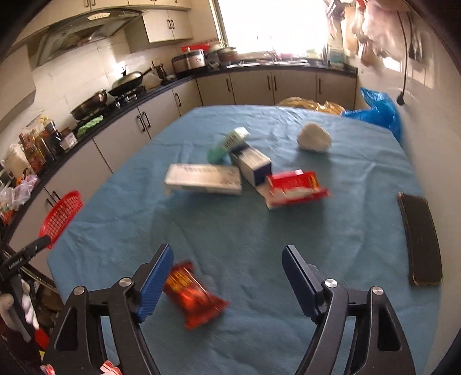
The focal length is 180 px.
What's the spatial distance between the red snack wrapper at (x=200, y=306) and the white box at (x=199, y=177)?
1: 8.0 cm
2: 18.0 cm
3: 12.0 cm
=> 2
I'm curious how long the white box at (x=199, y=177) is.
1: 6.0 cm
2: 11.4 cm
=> 2
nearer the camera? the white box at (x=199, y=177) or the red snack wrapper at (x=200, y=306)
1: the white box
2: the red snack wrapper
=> 2
